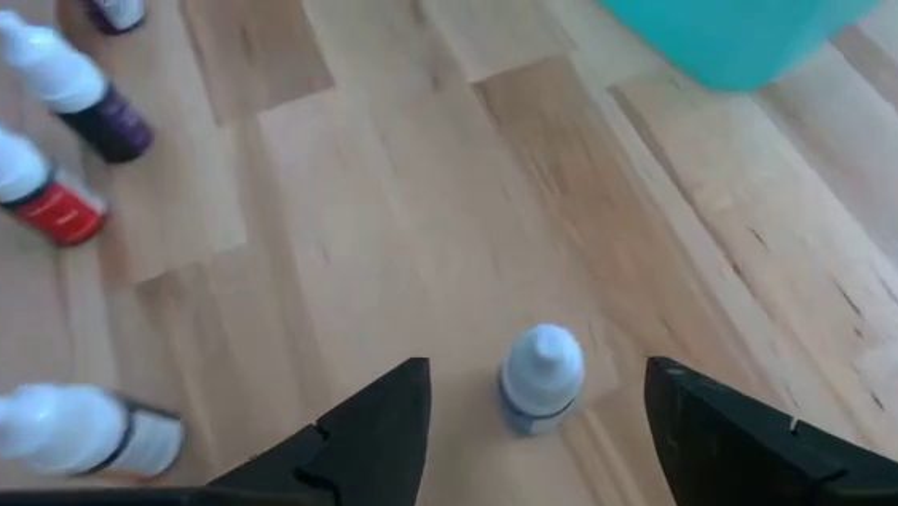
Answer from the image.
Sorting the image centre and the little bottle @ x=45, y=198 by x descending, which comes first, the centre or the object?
the centre
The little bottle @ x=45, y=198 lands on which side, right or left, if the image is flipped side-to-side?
right
